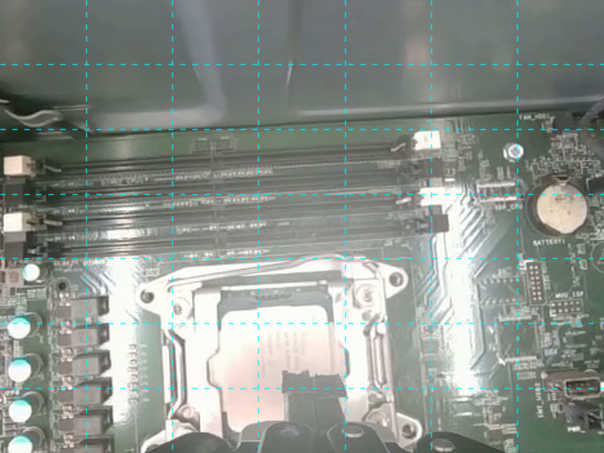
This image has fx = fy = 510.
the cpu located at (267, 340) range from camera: 19cm
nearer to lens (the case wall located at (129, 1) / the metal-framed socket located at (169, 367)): The case wall
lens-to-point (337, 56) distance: 14cm
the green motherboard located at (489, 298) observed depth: 20cm
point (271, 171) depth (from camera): 20cm
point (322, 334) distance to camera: 19cm
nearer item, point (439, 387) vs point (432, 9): Point (432, 9)
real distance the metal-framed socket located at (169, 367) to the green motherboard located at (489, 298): 12cm
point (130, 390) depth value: 19cm
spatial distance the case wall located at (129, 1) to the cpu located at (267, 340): 12cm
